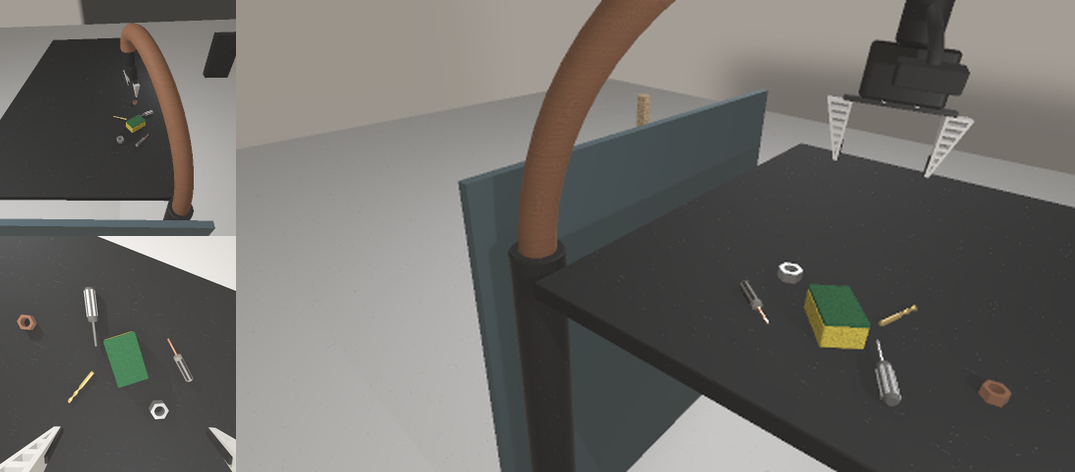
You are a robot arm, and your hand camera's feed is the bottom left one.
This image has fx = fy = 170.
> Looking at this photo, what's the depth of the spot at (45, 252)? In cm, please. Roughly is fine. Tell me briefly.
The depth of the spot at (45, 252) is 30 centimeters.
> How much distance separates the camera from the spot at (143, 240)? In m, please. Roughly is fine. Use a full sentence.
Seen from the camera, the spot at (143, 240) lies at a depth of 1.15 meters.
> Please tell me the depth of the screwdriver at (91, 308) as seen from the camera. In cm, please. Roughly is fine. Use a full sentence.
The range from the camera to the screwdriver at (91, 308) is 30 centimeters.
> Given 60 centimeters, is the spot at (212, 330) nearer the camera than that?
Yes.
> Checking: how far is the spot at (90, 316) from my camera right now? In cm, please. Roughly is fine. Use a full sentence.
From the lens, the spot at (90, 316) is about 30 centimeters away.
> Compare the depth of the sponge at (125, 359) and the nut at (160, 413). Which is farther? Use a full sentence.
Comparing the sponge at (125, 359) with the nut at (160, 413), the object at greater depth is the nut.
